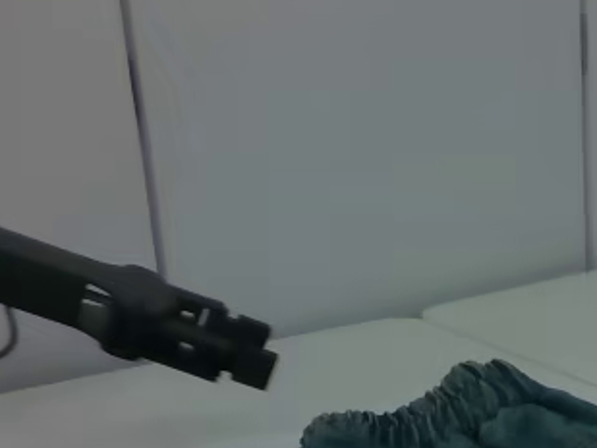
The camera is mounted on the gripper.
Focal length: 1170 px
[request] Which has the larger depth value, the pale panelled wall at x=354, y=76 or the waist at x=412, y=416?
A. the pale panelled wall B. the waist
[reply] A
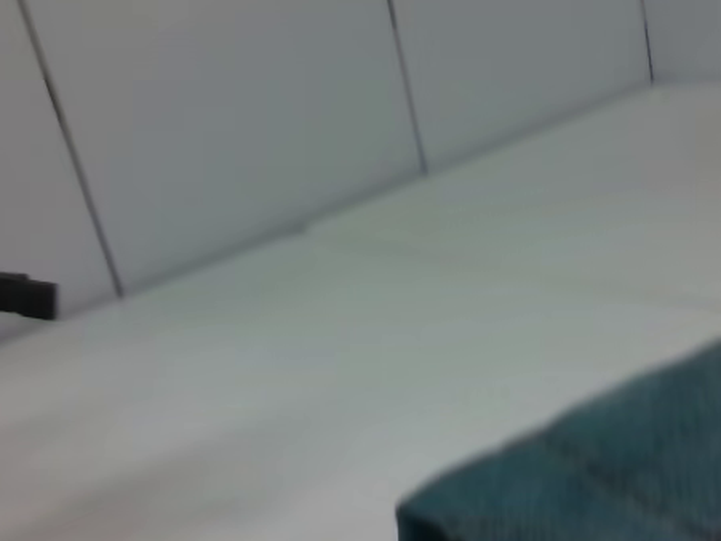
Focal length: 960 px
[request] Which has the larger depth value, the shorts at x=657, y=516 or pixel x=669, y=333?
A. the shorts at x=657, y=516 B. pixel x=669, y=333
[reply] B
